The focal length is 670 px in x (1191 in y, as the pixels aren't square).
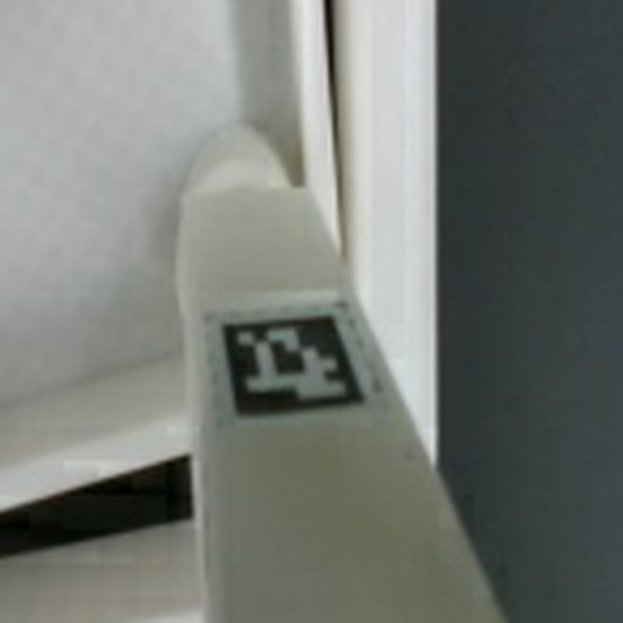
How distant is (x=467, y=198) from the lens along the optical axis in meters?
0.204

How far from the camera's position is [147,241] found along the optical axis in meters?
0.193

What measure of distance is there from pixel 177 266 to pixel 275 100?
0.039 m

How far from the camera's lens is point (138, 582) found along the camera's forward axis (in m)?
0.195

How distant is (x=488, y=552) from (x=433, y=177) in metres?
0.090

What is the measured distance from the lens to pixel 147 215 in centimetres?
19.2

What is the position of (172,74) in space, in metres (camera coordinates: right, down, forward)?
(-0.038, -0.037, 0.186)

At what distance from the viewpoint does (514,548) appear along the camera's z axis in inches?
9.03

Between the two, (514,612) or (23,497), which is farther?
(514,612)

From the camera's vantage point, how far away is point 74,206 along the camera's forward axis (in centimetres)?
18.9

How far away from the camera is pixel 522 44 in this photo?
198 mm

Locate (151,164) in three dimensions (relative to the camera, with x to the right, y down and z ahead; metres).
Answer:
(-0.045, -0.023, 0.190)

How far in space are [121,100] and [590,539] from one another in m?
0.172

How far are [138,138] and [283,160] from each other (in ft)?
0.134

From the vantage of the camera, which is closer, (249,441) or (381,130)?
(249,441)

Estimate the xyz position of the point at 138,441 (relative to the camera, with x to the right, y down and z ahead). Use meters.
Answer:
(-0.046, 0.019, 0.176)

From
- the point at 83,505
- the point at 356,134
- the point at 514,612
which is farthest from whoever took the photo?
the point at 514,612

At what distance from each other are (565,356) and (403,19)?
0.305ft

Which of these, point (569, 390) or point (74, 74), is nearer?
point (74, 74)

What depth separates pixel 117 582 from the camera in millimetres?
195

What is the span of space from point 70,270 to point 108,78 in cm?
3.3

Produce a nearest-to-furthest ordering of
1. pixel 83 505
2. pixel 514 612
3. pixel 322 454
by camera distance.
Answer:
pixel 322 454, pixel 83 505, pixel 514 612

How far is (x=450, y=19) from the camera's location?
19.4cm
